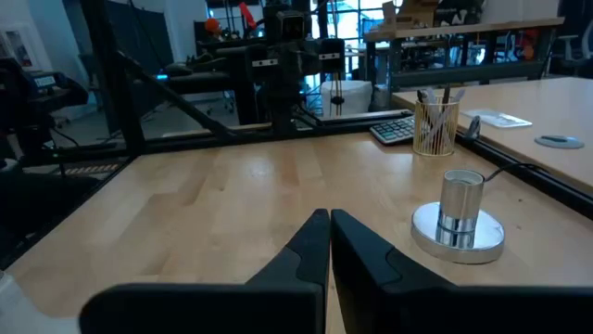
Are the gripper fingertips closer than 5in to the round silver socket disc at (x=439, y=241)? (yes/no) no
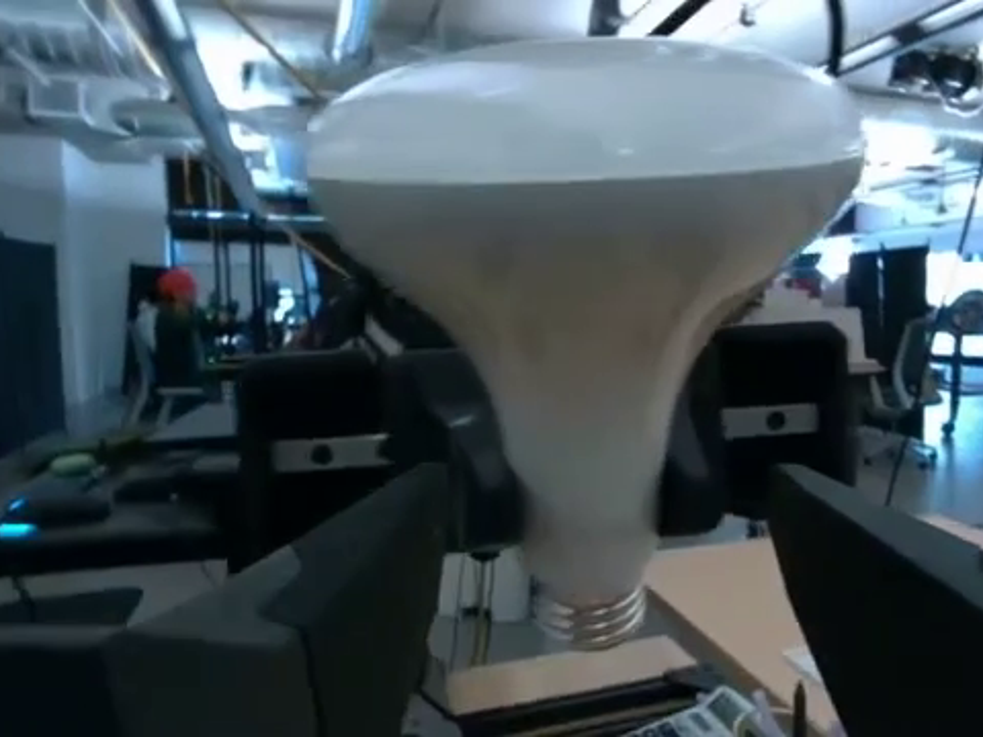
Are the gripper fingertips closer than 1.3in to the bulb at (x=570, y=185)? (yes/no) no
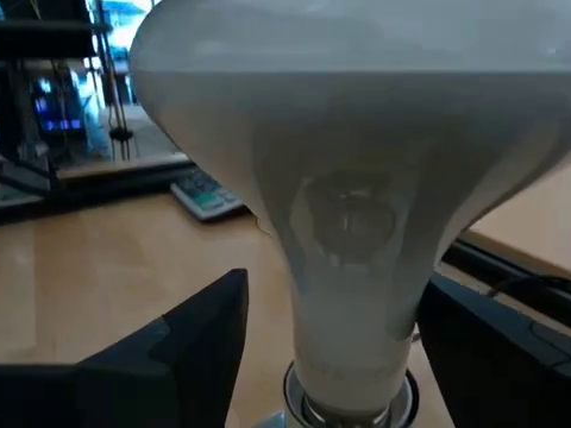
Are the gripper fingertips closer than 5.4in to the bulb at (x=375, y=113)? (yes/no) yes
